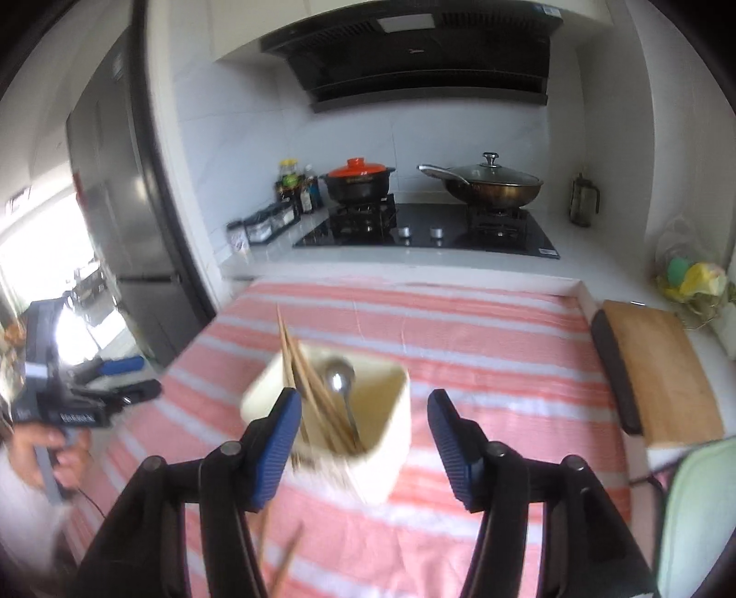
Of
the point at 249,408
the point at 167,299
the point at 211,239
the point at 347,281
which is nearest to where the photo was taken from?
the point at 249,408

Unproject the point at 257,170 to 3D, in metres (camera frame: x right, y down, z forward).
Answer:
(-0.401, -0.561, 0.918)

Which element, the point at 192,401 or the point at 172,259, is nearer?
the point at 192,401

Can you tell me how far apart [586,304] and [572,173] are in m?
0.689

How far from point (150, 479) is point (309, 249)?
765 mm

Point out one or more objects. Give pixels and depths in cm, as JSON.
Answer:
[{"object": "metal spoon", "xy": [341, 382], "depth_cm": 32.5}, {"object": "cream utensil holder", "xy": [368, 460], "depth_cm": 21.3}]

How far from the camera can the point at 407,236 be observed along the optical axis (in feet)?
2.373

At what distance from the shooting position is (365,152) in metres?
1.001

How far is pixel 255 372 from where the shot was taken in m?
0.478

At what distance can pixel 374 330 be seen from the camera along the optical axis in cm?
53.3

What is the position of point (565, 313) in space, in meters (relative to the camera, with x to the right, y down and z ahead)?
(0.423, -0.008, 0.483)

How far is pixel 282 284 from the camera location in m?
0.729

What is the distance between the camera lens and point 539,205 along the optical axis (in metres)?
0.880

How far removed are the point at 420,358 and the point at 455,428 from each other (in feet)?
1.268

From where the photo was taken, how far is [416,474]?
0.300 meters

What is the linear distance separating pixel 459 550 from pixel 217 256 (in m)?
0.937

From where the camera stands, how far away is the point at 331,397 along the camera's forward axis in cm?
32.4

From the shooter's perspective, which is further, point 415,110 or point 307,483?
point 415,110
